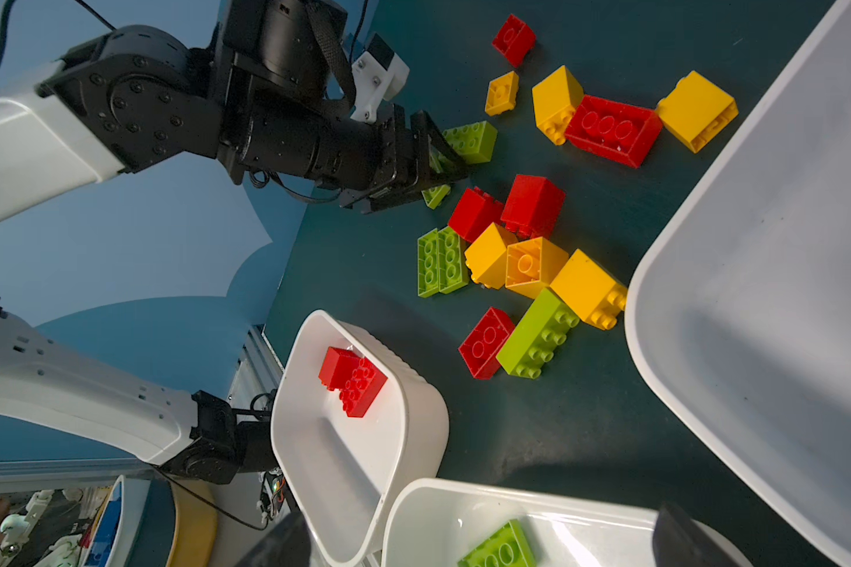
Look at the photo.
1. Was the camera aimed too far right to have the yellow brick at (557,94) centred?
no
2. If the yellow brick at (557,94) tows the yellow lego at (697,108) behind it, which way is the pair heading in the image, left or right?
left
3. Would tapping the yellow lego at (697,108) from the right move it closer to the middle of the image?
yes
